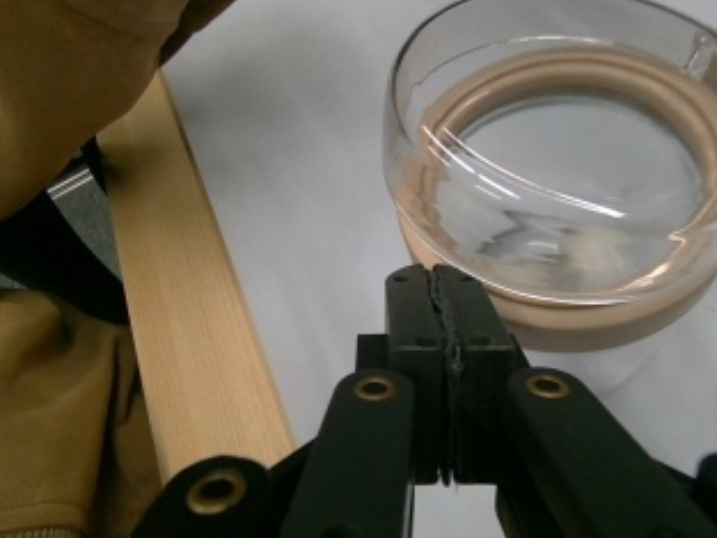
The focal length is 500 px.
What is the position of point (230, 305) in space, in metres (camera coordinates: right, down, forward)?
(-0.062, 0.018, 0.246)

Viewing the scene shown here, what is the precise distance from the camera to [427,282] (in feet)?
0.342

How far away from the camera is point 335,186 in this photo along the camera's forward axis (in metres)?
0.247

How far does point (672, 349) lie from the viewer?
0.173 m

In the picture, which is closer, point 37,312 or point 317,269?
point 317,269

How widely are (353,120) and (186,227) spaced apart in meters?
0.107

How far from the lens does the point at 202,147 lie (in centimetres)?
28.4

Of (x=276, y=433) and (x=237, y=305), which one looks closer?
(x=276, y=433)

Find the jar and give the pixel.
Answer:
(589, 168)

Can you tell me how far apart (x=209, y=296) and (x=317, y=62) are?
14.5 centimetres

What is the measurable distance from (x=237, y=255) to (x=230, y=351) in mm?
46

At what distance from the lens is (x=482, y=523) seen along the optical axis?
0.556 feet

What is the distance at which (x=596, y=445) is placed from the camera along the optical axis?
0.056 metres

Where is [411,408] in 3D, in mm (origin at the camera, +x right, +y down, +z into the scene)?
(7, 18, 65)

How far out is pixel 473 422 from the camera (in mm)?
75

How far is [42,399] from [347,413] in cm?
22.1

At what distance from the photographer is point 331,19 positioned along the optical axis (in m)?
0.300
